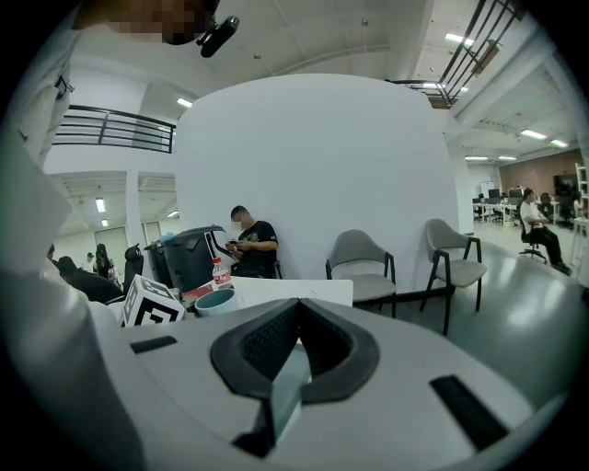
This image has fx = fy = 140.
**Could you tell me how far apart the spot at pixel (225,232) and the spot at pixel (310,260) really are?
(A) 0.24 m
(B) 0.12 m
(C) 1.07 m
(D) 0.51 m**
C

**Under 3 m from the camera, the spot at pixel (225,232)?
(A) Yes
(B) No**
A

**Between the spot at pixel (367,156) and the spot at pixel (299,238), which is at greater depth?
(A) the spot at pixel (299,238)
(B) the spot at pixel (367,156)**
A

**Depth reading at the spot at pixel (329,196)?
(A) 2.41 m
(B) 1.23 m**
B

**how far is the spot at pixel (188,263) from the spot at pixel (367,156) in real life
(A) 1.91 m
(B) 1.15 m**
A

**What depth would a depth sensor at the camera report for the spot at pixel (310,260)?
(A) 1.40 m
(B) 0.70 m**
A

**Estimate the distance from the camera to the spot at pixel (188,263).
(A) 0.68 m
(B) 1.78 m
(C) 2.88 m
(D) 1.10 m**
D

